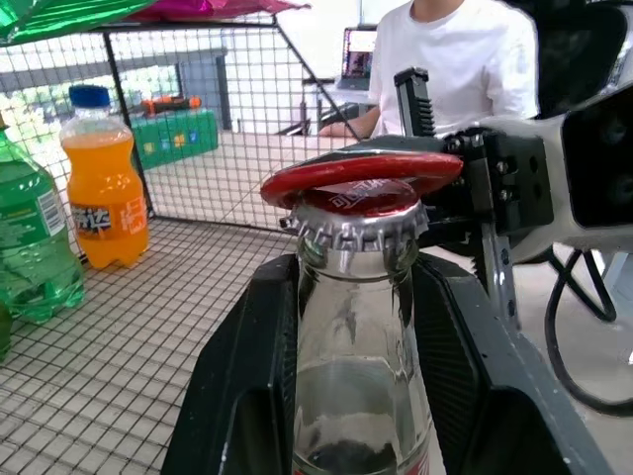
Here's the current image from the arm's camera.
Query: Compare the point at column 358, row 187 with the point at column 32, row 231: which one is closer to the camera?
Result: point at column 358, row 187
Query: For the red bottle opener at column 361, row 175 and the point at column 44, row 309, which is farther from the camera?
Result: point at column 44, row 309
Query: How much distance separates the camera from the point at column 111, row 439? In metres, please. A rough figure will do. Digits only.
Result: 0.21
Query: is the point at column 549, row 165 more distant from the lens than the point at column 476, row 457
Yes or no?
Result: Yes.
